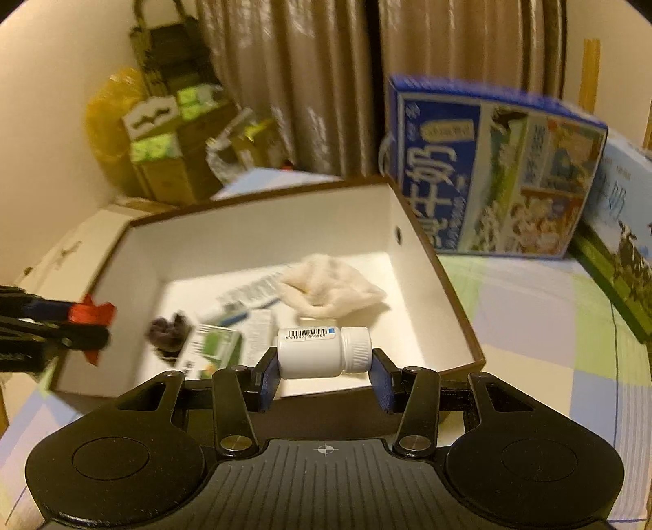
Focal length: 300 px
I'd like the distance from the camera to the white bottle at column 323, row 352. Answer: The white bottle at column 323, row 352 appears at a camera distance of 13.0 centimetres.
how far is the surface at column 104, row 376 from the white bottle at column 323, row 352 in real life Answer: A straight line from the white bottle at column 323, row 352 to the surface at column 104, row 376 would be 27.1 centimetres long.
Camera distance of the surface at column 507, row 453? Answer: The estimated depth of the surface at column 507, row 453 from the camera is 4.8 centimetres.
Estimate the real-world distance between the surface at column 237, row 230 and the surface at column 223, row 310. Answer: Between the surface at column 237, row 230 and the surface at column 223, row 310, the distance is 10.0 centimetres.
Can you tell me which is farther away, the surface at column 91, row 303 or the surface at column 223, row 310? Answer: Seen from the camera, of the surface at column 91, row 303 and the surface at column 223, row 310 the further one is the surface at column 223, row 310.
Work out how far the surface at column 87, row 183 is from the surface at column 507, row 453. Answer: The distance of the surface at column 87, row 183 from the surface at column 507, row 453 is about 184.4 centimetres.
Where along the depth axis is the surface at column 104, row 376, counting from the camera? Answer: From where the picture was taken, the surface at column 104, row 376 is about 24.8 centimetres away.
